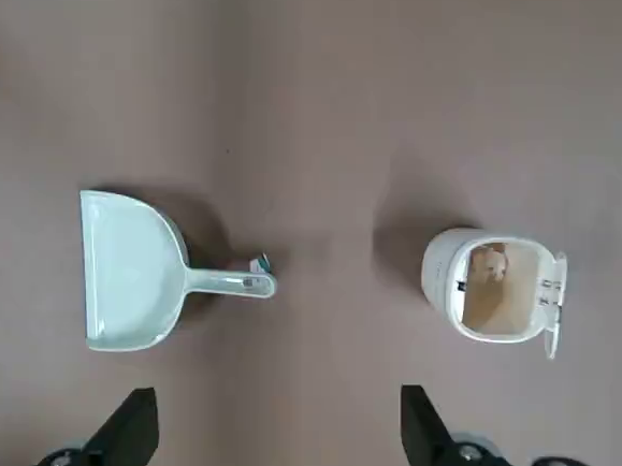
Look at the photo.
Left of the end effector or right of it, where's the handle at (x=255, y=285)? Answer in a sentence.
In this image, the handle at (x=255, y=285) sits on the gripper's left.
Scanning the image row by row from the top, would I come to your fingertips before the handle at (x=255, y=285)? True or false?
False.
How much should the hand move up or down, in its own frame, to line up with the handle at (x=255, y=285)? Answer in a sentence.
The up/down move of the end effector in its own frame that lines it up with the handle at (x=255, y=285) is 49 mm down.
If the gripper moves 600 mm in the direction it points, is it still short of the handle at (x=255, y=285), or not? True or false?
False
